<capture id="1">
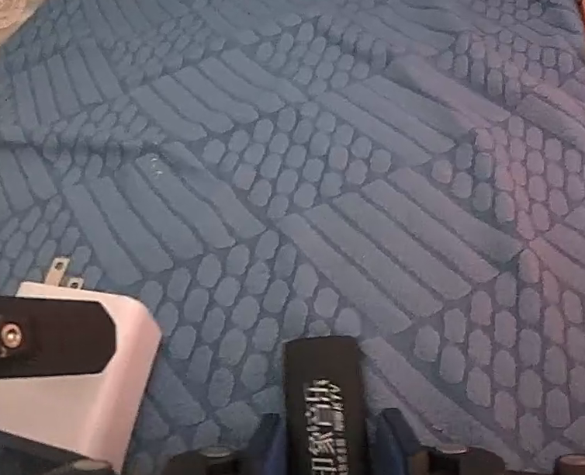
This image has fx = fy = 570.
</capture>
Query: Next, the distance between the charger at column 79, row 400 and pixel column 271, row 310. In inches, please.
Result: Roughly 2.5 in.
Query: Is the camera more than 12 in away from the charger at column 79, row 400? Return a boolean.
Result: False
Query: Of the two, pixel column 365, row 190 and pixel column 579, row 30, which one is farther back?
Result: Pixel column 579, row 30.
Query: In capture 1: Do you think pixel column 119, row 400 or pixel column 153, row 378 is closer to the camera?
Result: Pixel column 119, row 400.
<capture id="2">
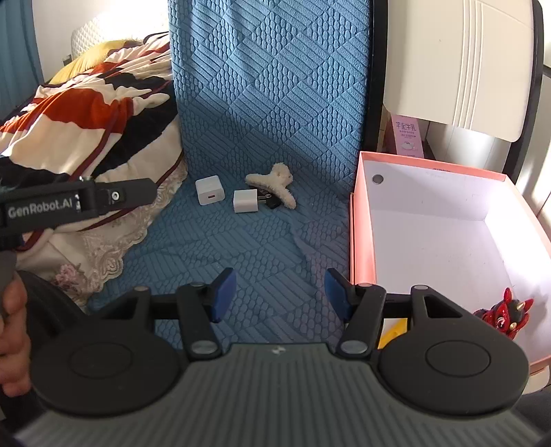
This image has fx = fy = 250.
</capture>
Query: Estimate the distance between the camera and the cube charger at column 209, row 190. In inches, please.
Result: Roughly 16.6 in.
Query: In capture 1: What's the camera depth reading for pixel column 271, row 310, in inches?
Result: Roughly 7.0 in.
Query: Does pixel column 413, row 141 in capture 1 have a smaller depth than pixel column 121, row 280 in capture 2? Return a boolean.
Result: True
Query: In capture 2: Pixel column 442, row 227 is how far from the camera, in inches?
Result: Roughly 14.5 in.
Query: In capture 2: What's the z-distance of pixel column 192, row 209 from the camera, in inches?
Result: Roughly 16.5 in.
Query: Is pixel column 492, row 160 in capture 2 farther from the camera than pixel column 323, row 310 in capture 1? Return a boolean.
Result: True
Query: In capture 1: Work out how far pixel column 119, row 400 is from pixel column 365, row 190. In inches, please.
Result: Roughly 4.3 in.
